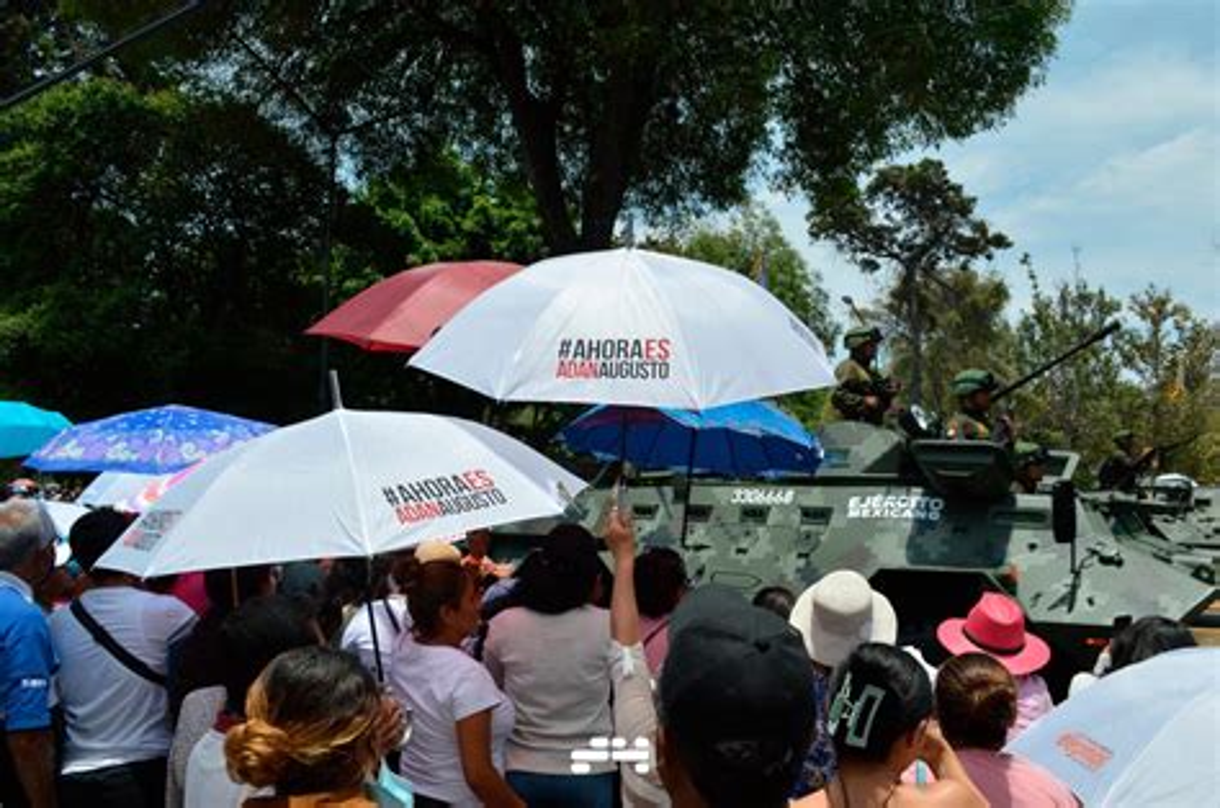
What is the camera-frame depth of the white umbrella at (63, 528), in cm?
749.2
